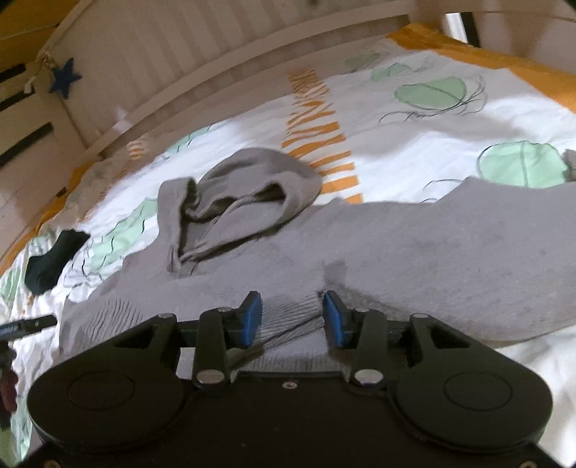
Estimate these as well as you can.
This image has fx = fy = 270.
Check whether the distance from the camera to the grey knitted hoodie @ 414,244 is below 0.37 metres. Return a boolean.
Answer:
true
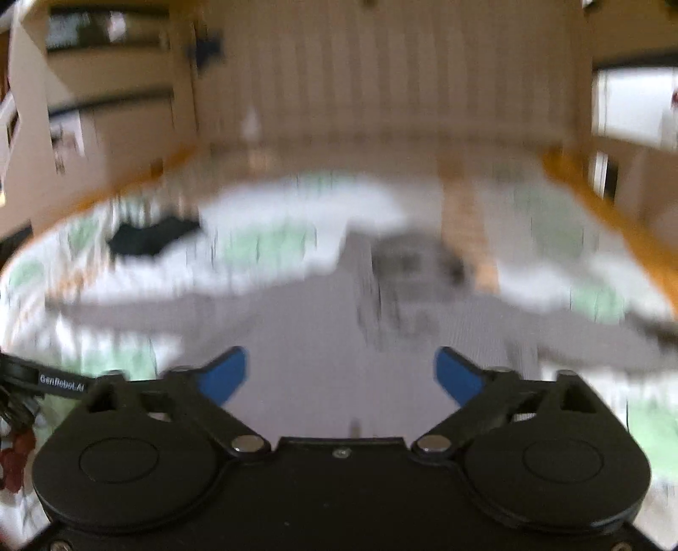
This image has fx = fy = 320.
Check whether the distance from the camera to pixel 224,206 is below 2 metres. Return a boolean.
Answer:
true
